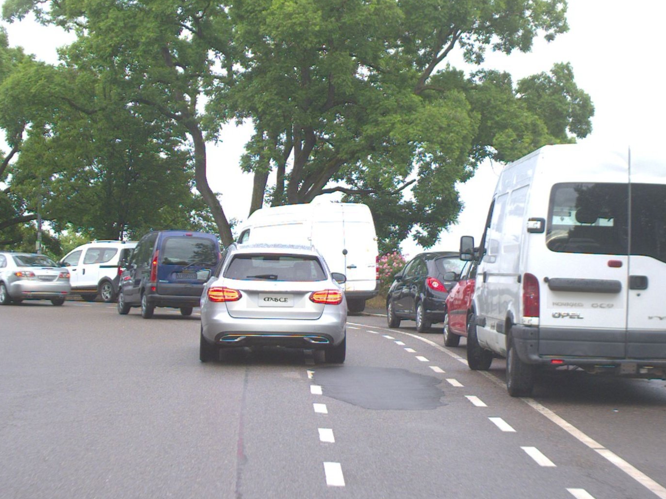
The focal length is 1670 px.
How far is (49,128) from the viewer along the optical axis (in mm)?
56307

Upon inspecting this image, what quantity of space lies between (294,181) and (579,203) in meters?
39.6

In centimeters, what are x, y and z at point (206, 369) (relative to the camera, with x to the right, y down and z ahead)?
(-145, 136, 1910)

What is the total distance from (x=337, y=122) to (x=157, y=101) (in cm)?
980

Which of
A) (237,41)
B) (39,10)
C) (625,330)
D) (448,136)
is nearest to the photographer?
(625,330)

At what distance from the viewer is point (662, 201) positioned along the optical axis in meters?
17.4

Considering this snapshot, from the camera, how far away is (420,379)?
1794 centimetres

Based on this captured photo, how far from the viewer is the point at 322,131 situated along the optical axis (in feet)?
161

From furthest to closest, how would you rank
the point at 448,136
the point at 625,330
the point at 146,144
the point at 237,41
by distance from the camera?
the point at 146,144 → the point at 237,41 → the point at 448,136 → the point at 625,330

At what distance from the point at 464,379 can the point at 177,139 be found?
1605 inches

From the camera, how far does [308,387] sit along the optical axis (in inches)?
657

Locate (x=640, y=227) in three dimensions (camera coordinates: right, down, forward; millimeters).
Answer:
(2844, -200, 15448)

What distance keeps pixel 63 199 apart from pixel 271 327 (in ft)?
151

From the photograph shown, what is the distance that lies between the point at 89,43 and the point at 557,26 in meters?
13.6

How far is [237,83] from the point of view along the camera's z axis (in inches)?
1840

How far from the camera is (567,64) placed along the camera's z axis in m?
50.1

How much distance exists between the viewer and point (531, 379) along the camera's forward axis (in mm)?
16130

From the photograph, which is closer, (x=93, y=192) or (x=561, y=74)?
(x=561, y=74)

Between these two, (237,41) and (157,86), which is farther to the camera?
(157,86)

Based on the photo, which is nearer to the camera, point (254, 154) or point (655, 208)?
point (655, 208)

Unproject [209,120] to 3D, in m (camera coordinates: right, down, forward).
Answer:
(-3.89, -4.03, 52.55)

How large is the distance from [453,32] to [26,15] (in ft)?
44.4

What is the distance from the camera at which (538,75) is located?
55322mm
